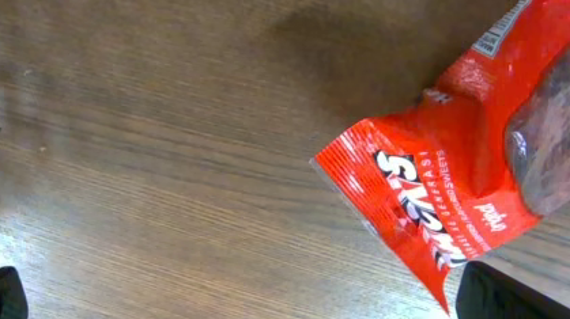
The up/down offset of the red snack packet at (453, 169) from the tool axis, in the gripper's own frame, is 20 mm down.
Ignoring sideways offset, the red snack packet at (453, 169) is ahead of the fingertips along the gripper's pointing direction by 86 mm.
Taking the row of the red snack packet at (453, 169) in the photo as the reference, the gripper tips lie below it.
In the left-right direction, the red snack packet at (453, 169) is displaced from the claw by 86 mm to the right.
